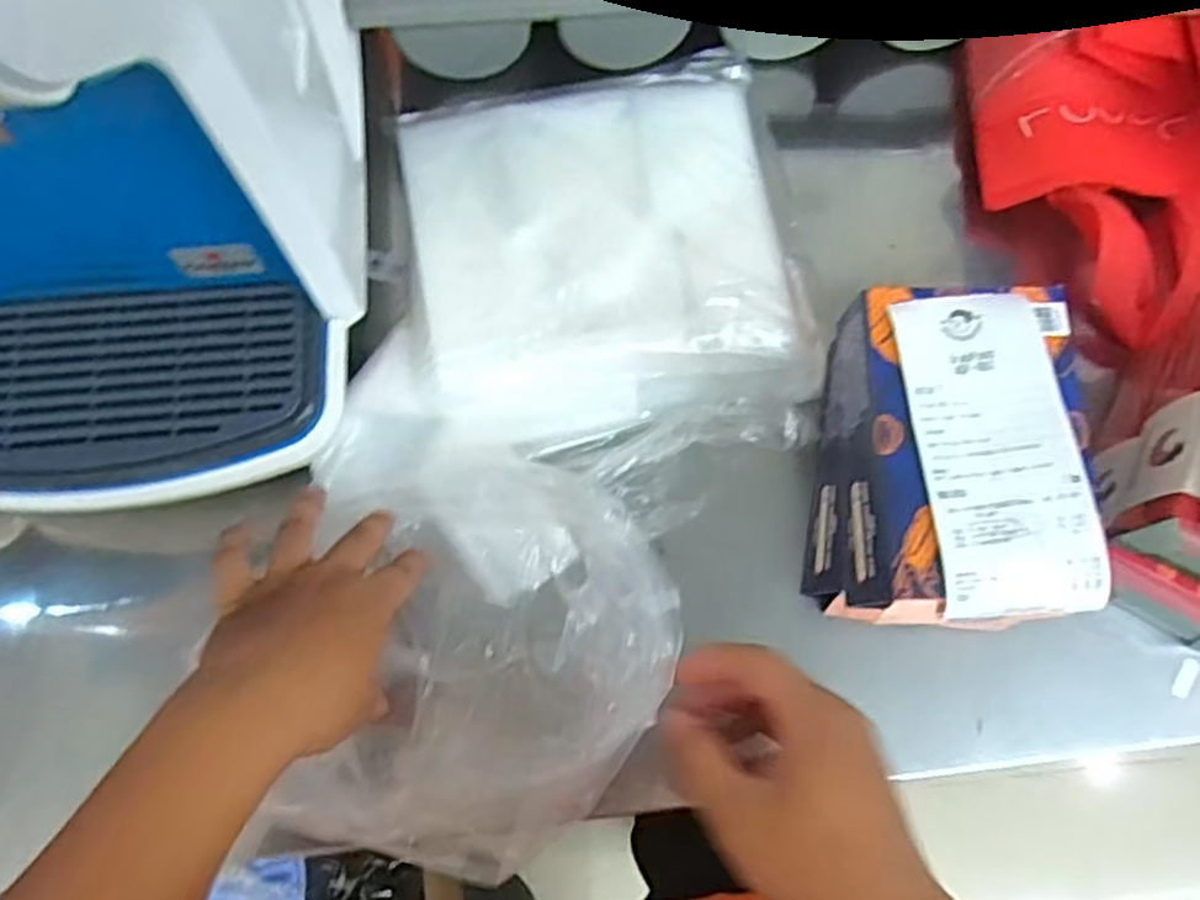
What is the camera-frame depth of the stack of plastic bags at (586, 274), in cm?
57.6
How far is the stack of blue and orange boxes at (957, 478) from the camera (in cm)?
48.7
